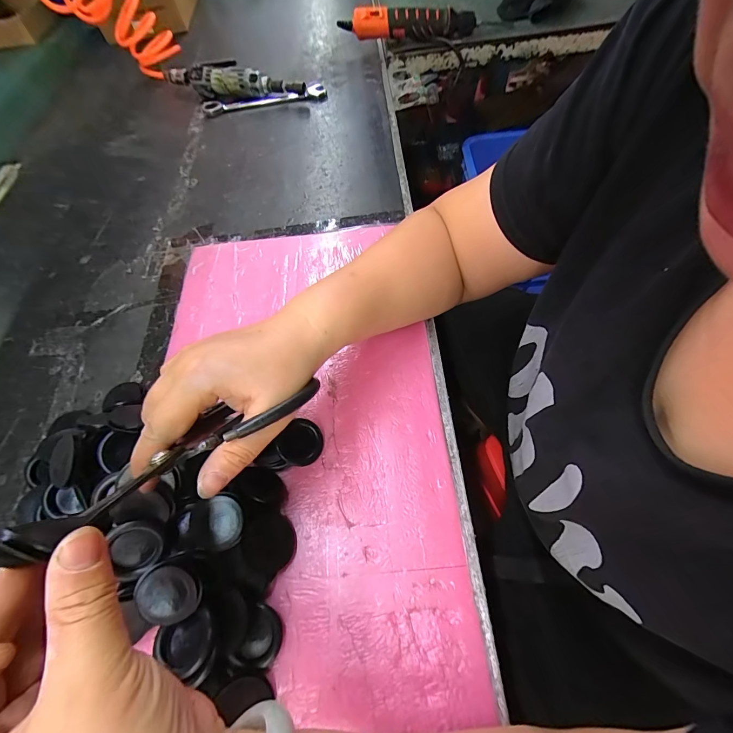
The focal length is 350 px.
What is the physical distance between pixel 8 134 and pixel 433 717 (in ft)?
3.296

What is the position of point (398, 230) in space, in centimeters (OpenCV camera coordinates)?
(3.1, -12.9, 33.5)

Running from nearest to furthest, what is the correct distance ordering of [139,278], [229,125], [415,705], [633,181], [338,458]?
1. [633,181]
2. [415,705]
3. [338,458]
4. [139,278]
5. [229,125]

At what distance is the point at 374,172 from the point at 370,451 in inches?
16.41

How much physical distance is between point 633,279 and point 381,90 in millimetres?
635

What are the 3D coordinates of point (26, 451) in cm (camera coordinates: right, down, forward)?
(-32.9, 8.3, 34.2)

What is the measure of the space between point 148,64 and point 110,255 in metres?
0.443

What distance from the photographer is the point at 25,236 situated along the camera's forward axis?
19.43 inches

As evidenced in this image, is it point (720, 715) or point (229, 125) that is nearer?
point (720, 715)

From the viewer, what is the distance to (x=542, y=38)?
62.1 centimetres

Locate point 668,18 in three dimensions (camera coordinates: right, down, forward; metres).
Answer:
(0.140, -0.161, 0.162)

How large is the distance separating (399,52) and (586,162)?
25.72 inches

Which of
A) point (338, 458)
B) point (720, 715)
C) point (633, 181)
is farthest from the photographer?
point (338, 458)

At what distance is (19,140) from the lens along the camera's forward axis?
2.053 ft

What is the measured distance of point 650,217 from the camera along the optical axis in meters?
0.183

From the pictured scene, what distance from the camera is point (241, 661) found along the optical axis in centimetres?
24.3

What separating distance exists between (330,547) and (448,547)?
0.309 feet

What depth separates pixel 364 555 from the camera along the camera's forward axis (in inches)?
10.79

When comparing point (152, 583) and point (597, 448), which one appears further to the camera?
point (152, 583)

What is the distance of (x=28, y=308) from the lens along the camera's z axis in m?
0.433

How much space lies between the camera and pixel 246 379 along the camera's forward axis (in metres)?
0.212

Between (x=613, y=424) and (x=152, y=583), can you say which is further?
(x=152, y=583)

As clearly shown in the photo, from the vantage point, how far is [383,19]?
2.082 feet
